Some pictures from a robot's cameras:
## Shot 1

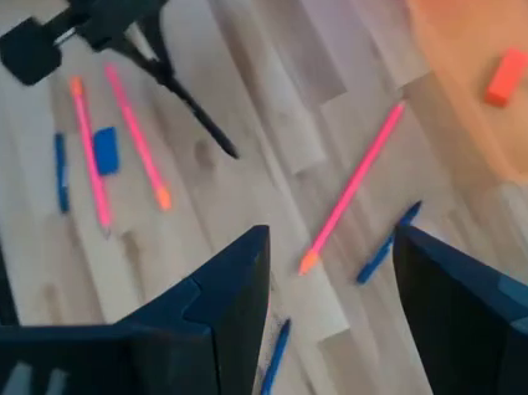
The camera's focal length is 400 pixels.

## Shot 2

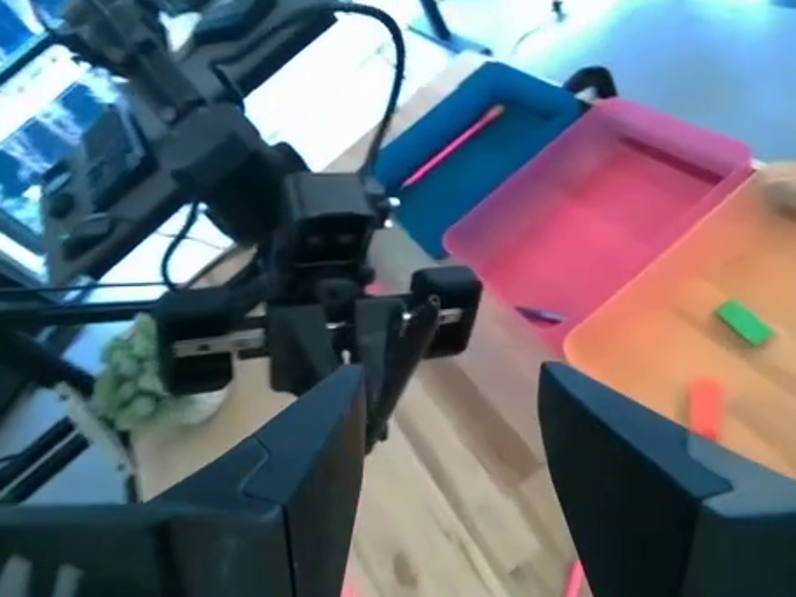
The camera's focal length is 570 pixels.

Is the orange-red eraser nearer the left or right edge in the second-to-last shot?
Right
